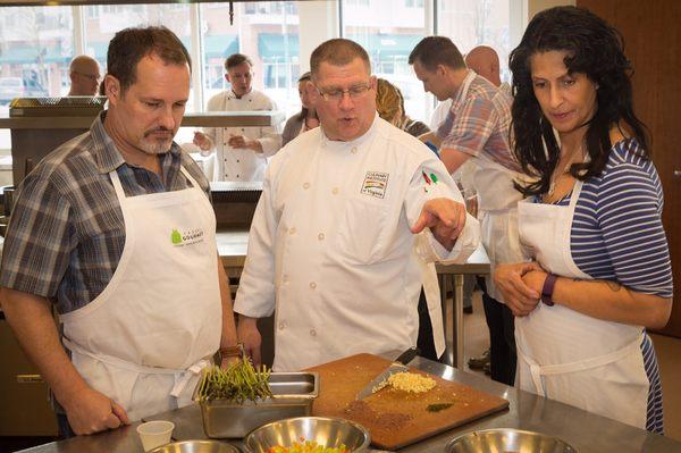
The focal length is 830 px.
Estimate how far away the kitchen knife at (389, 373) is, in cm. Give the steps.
Edges: (361, 399), (415, 349)
True span across the line of sight: about 17.3 cm
Span in pixels = sqrt((415 - 361)^2 + (399 - 349)^2) = 74 px
Depth = focal length * true span / span in pixels = 830 * 17.3 / 74 = 194.0 cm
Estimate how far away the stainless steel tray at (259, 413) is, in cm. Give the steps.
Edges: (202, 425), (318, 384)
True span across the line of sight: about 23.8 cm
Span in pixels = sqrt((318 - 202)^2 + (425 - 384)^2) = 123 px
Depth = focal length * true span / span in pixels = 830 * 23.8 / 123 = 160.6 cm
